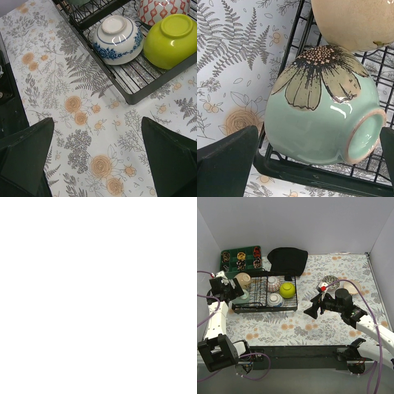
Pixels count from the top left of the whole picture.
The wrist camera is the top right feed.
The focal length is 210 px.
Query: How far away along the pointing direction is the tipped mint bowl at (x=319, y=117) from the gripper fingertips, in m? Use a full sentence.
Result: The fingertips would come level with the tipped mint bowl at (x=319, y=117) after a forward move of 0.011 m.
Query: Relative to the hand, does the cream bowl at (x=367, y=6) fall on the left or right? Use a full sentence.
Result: With the gripper as reference, the cream bowl at (x=367, y=6) sits to the right.
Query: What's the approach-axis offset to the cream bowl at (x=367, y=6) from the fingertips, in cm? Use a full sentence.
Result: Measured along the approach axis, the fingertips are short of the cream bowl at (x=367, y=6) by 7.6 cm.
